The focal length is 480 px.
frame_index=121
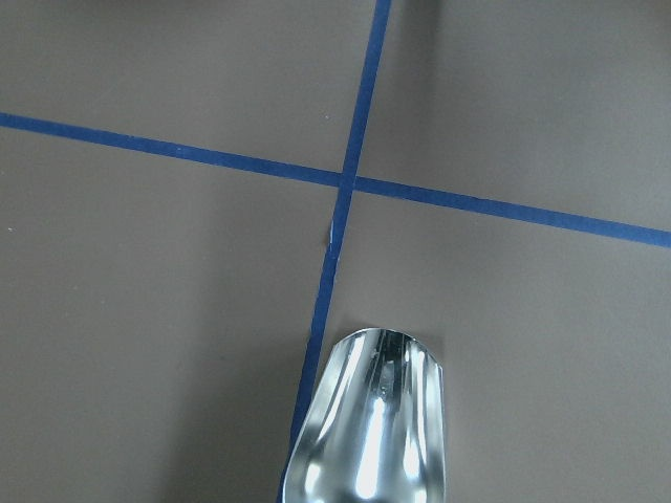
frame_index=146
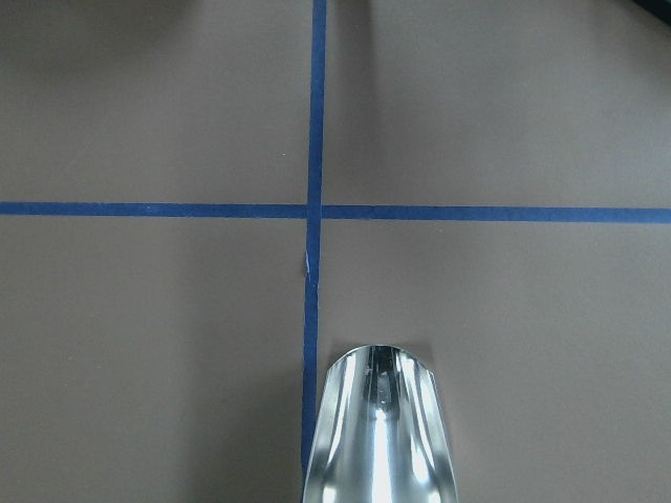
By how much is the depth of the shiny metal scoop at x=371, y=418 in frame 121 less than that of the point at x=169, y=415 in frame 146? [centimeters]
4.7

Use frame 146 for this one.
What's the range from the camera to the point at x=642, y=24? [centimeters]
33.6

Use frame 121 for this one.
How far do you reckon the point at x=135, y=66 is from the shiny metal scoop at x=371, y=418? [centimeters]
29.8

